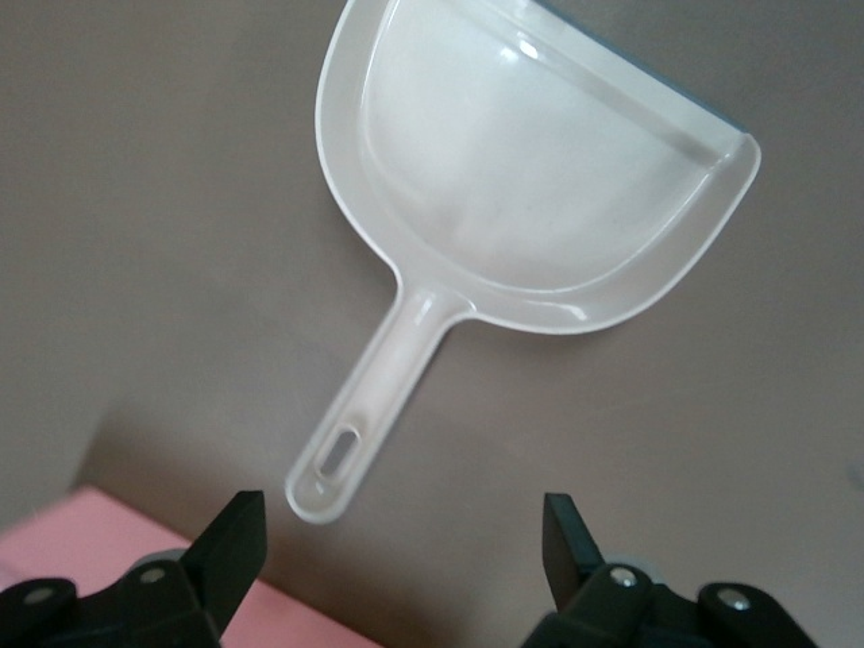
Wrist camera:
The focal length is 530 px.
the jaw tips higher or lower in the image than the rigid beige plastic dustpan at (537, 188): lower
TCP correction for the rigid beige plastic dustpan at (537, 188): right: 7.0 centimeters; up: 13.3 centimeters
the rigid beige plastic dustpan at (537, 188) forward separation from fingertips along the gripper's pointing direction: 15.7 centimeters
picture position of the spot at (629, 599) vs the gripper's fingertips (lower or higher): lower
